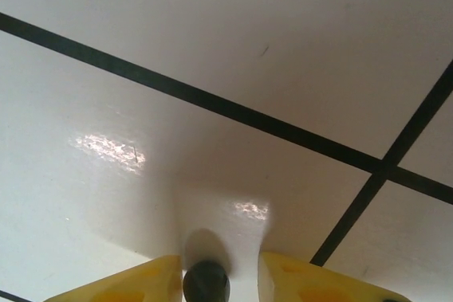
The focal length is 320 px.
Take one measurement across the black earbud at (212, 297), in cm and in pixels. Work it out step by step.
Real span ≈ 1.3 cm
Edge pixels: (185, 299), (228, 297)
Span in pixels = √((228 − 185)² + (299 − 297)²) = 43 px
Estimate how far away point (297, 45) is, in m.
0.065
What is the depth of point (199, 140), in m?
0.078
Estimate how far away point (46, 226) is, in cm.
9.8
